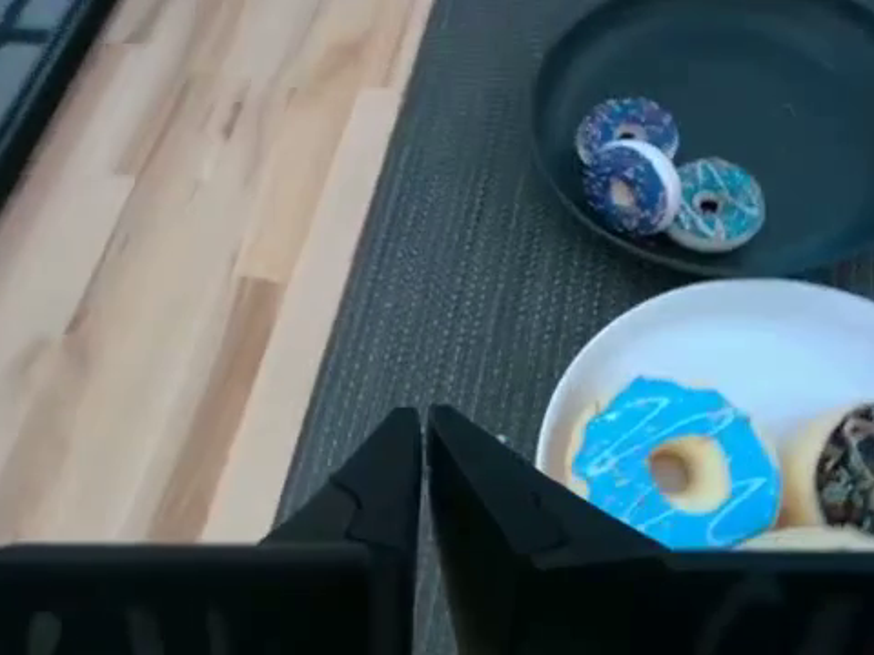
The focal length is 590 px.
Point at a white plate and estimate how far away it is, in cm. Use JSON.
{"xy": [802, 348], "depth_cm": 26.6}
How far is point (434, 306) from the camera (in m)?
0.318
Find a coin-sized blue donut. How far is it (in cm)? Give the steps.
Position in the image: (629, 175)
Edges: (583, 188), (678, 188)
Span in pixels = 678 − 583 = 95 px
Real span ≈ 4.6 cm
Distance from the camera = focal length × real span / span in pixels = 590 × 4.6 / 95 = 28.6 cm
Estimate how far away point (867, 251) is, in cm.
28.8
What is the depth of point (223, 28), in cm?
43.5
